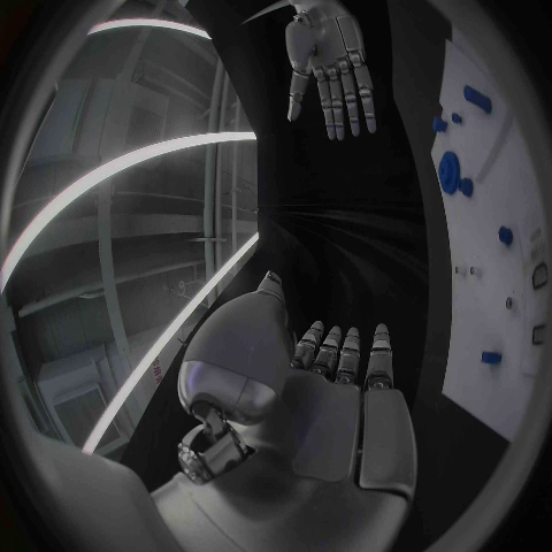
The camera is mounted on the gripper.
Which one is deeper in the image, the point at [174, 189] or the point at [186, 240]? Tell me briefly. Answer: Probably the point at [186, 240].
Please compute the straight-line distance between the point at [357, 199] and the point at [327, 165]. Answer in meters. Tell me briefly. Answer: Estimated: 0.33 meters.
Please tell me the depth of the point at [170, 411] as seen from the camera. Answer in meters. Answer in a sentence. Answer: That's 0.57 meters.
